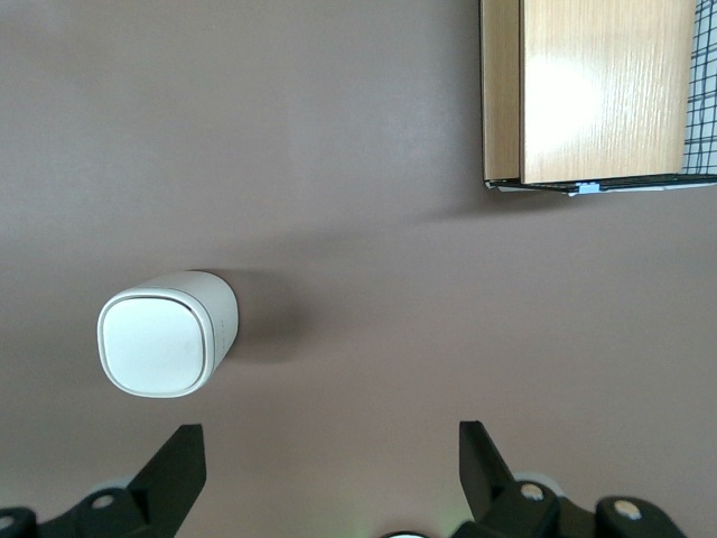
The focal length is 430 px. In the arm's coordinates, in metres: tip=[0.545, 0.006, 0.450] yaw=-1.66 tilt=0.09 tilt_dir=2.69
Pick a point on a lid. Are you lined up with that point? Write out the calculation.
Lid: pixel (152, 341)
Going straight down, the gripper lands at: (367, 240)
Gap right in the image ~ -0.241 m
Gap up in the image ~ -0.089 m
Image right, in the arm's axes = (cos(yaw), sin(yaw)) = (cos(-1.66), sin(-1.66)) = (-0.089, -0.996)
Image up, in the arm's axes = (-sin(yaw), cos(yaw)) = (0.996, -0.089)
Move = gap right * image right + gap up * image up = -0.241 * (-0.089, -0.996) + (-0.089) * (0.996, -0.089) = (-0.067, 0.248) m
Target = tip + move = (0.545, 0.006) + (-0.067, 0.248) = (0.478, 0.254) m
Length of the move = sqrt((-0.067)**2 + 0.248**2) = 0.257 m
Lined up (within 0.02 m)? 0.257 >= 0.02, so no
